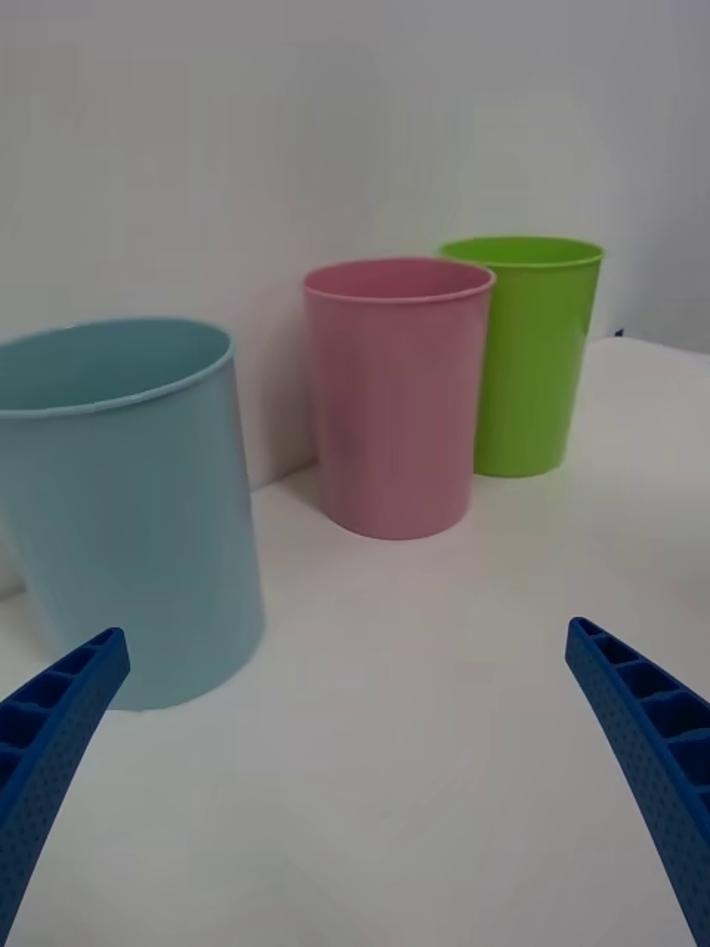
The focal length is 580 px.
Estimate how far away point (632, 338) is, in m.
1.04
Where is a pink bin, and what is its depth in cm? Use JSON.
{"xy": [395, 373], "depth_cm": 45.4}
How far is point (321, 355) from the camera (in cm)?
47.5
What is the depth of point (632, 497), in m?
0.58
